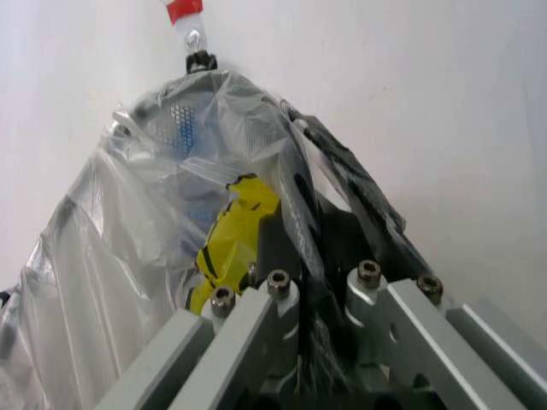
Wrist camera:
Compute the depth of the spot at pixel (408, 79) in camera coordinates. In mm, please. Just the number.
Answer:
364
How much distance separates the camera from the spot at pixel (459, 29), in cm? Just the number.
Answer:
34.4
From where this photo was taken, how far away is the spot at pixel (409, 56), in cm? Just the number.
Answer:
36.1
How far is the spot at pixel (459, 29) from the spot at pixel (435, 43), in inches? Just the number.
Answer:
1.1
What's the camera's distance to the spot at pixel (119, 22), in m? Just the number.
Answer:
0.465
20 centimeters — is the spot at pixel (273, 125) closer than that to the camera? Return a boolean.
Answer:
true
